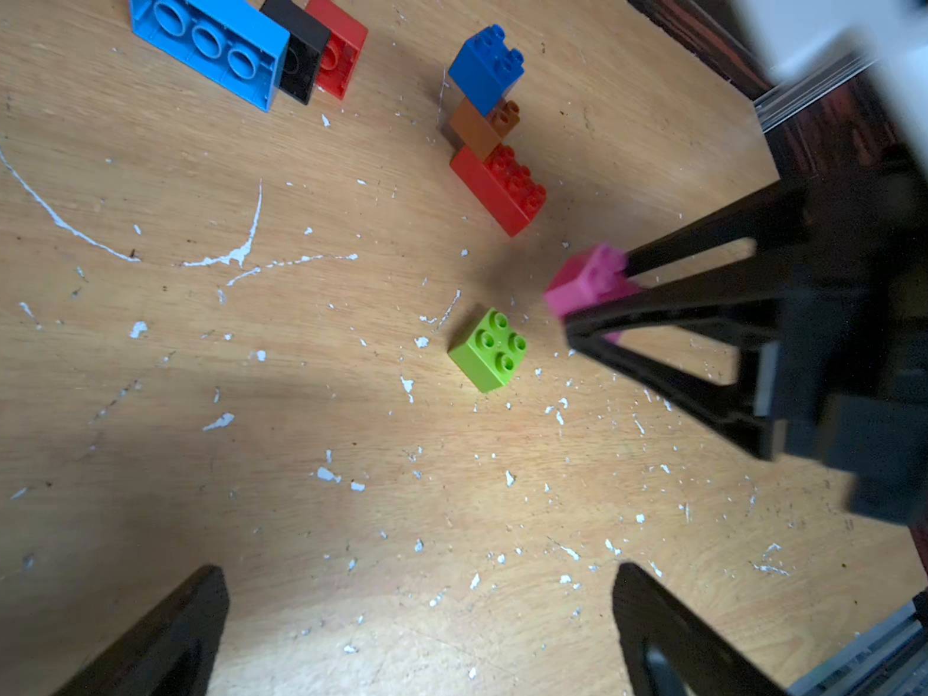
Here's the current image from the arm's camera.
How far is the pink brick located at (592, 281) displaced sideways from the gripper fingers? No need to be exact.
Right: 7 centimetres
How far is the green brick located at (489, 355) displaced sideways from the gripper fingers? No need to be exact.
Right: 4 centimetres
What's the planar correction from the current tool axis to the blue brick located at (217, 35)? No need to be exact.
Left: 9 centimetres, then up: 13 centimetres
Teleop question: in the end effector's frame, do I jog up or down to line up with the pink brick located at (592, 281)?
Up
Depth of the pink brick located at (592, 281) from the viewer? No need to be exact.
16 centimetres
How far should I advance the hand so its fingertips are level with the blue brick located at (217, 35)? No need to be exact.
16 centimetres
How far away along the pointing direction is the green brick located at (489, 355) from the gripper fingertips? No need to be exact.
13 centimetres
